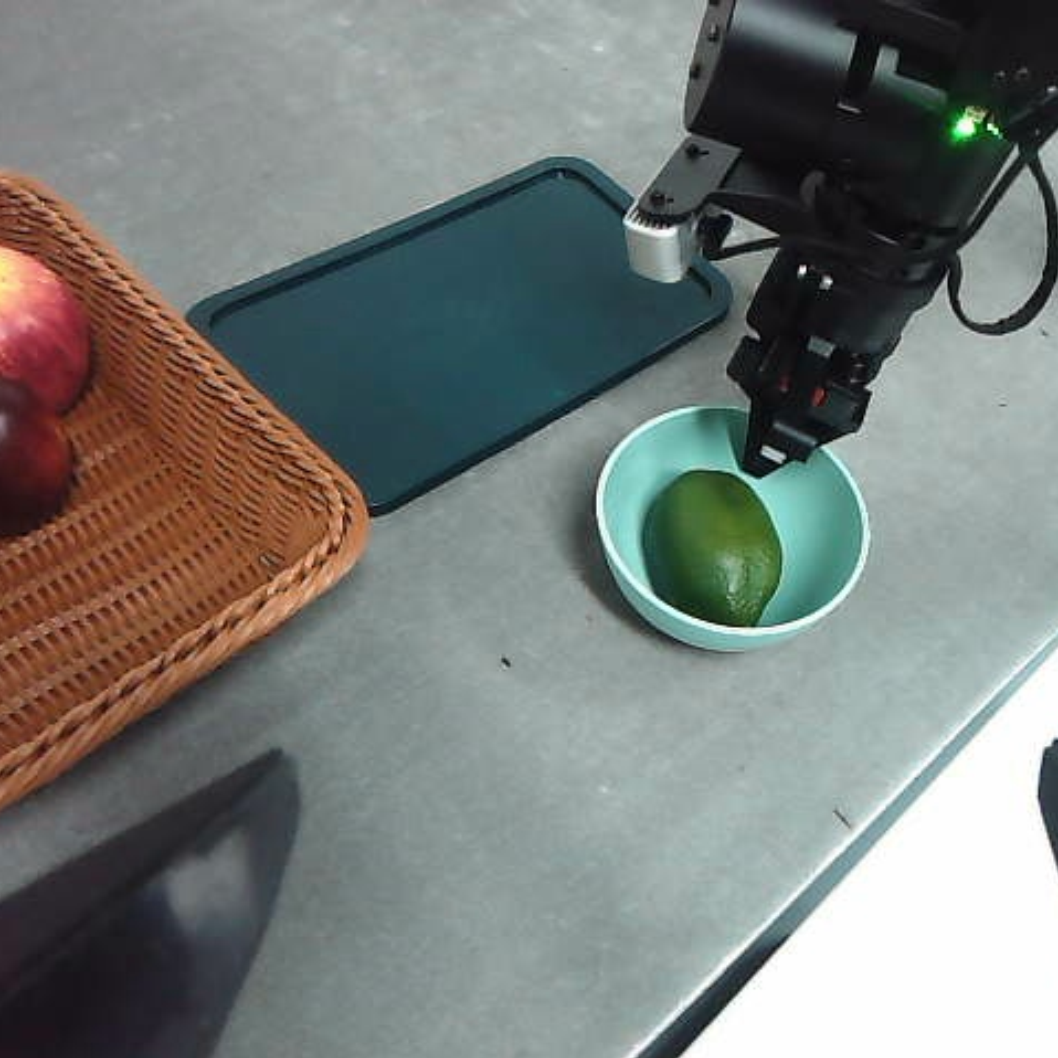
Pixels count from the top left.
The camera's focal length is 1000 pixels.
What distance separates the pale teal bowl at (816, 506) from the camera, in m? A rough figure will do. 0.48 m
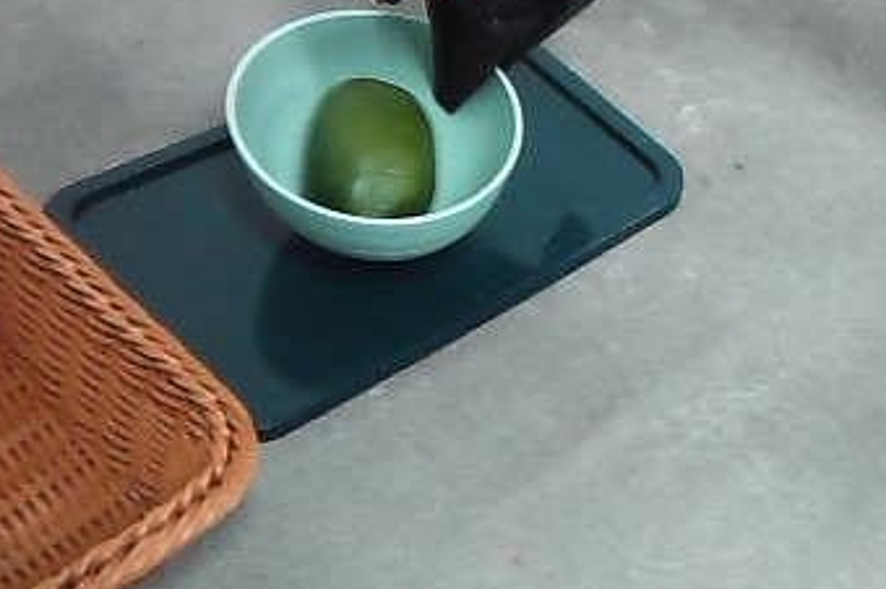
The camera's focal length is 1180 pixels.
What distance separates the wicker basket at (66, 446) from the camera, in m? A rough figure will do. 0.45 m
